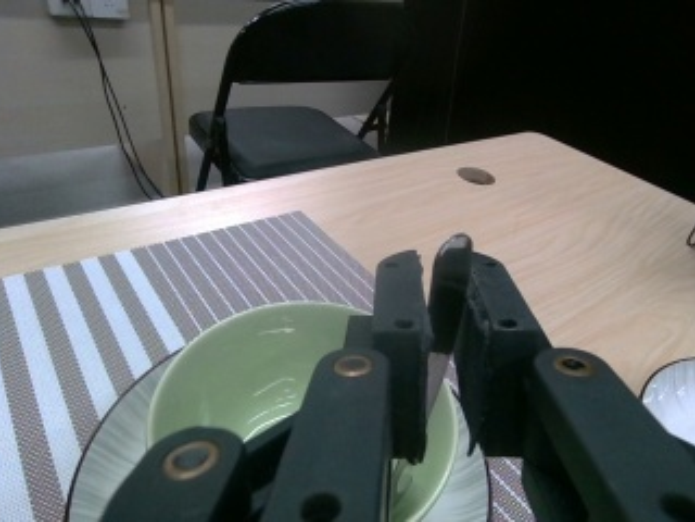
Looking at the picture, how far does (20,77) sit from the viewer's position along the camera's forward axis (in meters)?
1.24

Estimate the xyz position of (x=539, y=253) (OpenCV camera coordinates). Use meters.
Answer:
(0.189, -0.008, 0.447)

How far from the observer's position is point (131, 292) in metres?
0.34

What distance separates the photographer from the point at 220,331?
0.22 meters

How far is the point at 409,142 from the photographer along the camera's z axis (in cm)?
171.5

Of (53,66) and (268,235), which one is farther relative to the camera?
(53,66)

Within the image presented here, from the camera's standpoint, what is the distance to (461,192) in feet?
1.76

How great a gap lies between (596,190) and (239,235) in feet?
1.50

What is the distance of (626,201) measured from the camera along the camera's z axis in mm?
575

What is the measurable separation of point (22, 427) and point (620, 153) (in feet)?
4.47

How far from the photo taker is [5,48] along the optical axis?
119.0cm

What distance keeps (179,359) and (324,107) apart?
5.707ft

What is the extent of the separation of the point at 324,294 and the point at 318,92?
5.113 ft

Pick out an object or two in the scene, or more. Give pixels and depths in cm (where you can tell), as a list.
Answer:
- pale green bowl [246, 377]: 23.5 cm
- thin dark utensil [448, 270]

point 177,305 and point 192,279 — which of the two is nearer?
point 177,305

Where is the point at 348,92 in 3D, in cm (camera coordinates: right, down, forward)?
(0.8, -66.2, 185.7)

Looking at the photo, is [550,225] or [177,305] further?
[550,225]

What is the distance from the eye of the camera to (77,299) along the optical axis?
334mm
